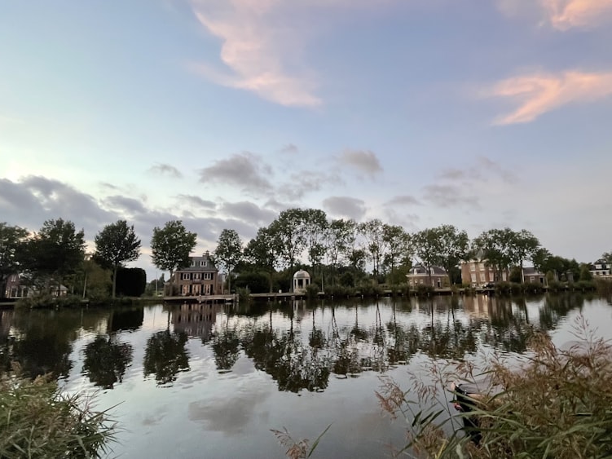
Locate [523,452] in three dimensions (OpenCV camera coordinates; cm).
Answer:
(135, 139, 216)

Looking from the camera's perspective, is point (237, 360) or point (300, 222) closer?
point (237, 360)

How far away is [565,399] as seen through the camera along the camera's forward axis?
7.87 ft

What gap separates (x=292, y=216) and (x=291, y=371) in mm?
56528

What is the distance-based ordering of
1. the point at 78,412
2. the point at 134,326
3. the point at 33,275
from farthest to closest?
the point at 33,275
the point at 134,326
the point at 78,412

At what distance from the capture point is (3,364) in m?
16.1

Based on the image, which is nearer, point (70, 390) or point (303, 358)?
point (70, 390)

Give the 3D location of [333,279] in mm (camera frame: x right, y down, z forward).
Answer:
(5623, 9790, 71142)

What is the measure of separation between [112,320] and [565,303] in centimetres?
4623

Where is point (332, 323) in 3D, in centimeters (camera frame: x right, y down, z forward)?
(212, 735, 2846)

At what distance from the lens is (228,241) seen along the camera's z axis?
255 feet

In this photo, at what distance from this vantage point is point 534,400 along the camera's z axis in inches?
97.9

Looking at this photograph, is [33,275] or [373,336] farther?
[33,275]

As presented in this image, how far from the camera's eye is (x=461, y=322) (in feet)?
82.6

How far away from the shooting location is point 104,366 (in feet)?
51.1

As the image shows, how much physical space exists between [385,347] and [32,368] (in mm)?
14651

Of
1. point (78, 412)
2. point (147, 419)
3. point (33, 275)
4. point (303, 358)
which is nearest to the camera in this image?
point (78, 412)

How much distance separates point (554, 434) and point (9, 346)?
83.9 ft

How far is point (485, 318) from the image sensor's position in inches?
1070

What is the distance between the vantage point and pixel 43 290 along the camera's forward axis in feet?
180

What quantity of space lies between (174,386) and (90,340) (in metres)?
12.9

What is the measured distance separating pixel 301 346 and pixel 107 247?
56.1 metres

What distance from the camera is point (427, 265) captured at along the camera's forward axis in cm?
7531
